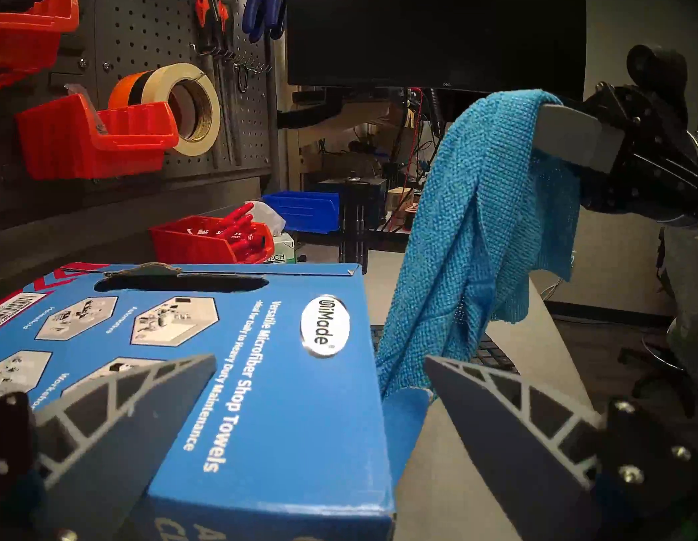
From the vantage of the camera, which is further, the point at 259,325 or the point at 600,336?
the point at 600,336

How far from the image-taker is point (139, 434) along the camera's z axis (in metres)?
0.065

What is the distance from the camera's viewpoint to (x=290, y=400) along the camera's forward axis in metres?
0.099

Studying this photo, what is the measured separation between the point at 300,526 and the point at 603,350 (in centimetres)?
266.5

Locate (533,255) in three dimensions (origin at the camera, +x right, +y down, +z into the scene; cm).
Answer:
(11.0, -0.9, 19.1)

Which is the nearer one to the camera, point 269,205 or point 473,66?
point 473,66

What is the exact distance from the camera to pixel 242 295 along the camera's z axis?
0.169 metres

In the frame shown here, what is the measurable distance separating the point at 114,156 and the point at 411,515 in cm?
39.6

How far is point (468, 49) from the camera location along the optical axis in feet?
1.882

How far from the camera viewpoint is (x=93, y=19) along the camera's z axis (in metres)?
0.314

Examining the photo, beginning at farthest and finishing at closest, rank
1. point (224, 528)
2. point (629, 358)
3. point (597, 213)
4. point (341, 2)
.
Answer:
point (597, 213), point (629, 358), point (341, 2), point (224, 528)

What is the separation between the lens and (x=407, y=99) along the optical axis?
1.212 m

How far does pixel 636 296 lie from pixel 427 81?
2733mm

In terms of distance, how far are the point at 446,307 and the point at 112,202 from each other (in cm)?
46.5

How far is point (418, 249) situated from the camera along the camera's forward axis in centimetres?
16.8

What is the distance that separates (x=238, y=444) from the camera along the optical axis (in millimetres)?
82

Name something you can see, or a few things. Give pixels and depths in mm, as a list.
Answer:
- red bin (207, 238): 408 mm

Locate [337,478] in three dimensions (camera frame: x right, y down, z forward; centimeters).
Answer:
(-0.2, 5.1, 7.6)
